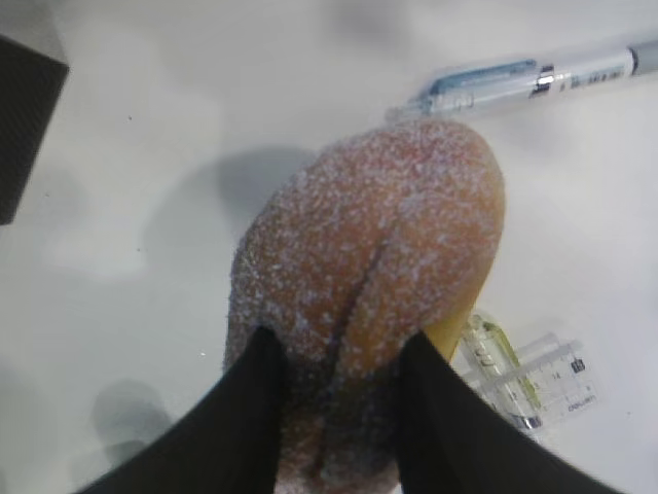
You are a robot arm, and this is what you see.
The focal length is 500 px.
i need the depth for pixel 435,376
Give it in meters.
0.093
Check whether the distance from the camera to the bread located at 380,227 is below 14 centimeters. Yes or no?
yes
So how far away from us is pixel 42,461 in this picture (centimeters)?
22.7
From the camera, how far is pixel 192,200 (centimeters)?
21.4
